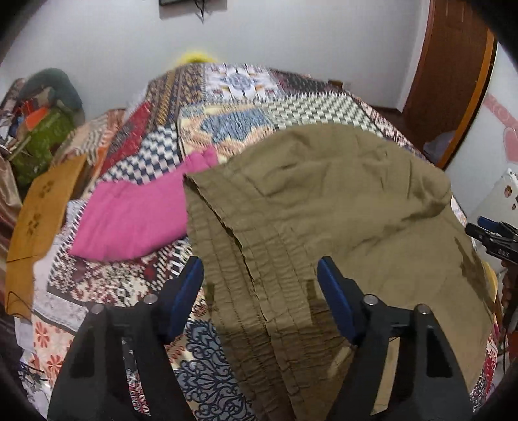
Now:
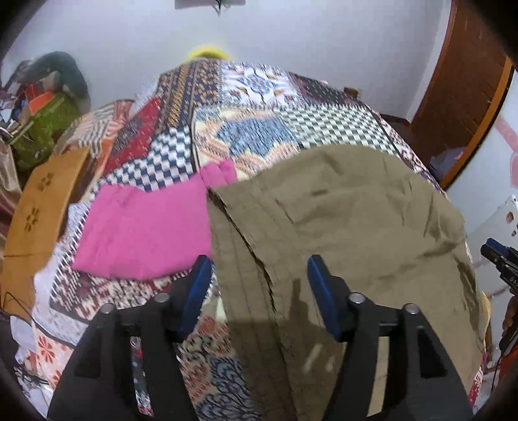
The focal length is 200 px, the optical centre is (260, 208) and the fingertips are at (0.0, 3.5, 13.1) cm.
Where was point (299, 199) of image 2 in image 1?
[269, 174]
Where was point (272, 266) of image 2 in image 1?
[243, 233]
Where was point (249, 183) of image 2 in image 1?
[222, 165]
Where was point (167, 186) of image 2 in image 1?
[157, 177]
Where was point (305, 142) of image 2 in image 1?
[281, 125]
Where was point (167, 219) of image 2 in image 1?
[155, 202]
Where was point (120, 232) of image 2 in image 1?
[113, 219]
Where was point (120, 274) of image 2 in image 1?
[112, 255]
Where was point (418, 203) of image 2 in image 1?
[396, 168]
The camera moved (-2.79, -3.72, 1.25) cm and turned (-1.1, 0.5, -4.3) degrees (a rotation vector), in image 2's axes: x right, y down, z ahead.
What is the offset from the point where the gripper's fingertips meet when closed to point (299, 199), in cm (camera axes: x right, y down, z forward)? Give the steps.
Match in image 1: (269, 174)
Lens distortion: small
Corrected for the turn = (269, 174) rotated by (1.1, -0.5, 4.3) degrees = (270, 171)
Shift in x = 270 - 299 = -29 px
Pixels from centre = 270 - 260 = 10 px
Depth = (focal length * move right - pixels from centre * move ahead) / shift = (200 * (-2.79) - 10 * 1.25) / (-29) = (-558 - 12.5) / (-29) = -570.5 / (-29) = 19.7 cm
Right of the camera ~ 4.0 cm
Down from the camera ~ -0.9 cm
Offset = (right, down, depth) - fingertips = (4.0, -0.9, 19.7) - (0.0, 3.5, 13.1) = (4.0, -4.4, 6.6) cm
Between the fingers? no
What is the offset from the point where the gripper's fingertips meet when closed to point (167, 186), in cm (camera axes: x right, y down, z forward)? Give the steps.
Match in image 1: (157, 177)
Lens distortion: too large to triangulate
Depth by eye ~ 30.9 cm
Right of the camera ~ -15.6 cm
Down from the camera ~ -3.7 cm
Offset = (right, down, depth) - fingertips = (-15.6, -3.7, 30.9) - (0.0, 3.5, 13.1) = (-15.6, -7.2, 17.8) cm
Between the fingers? no
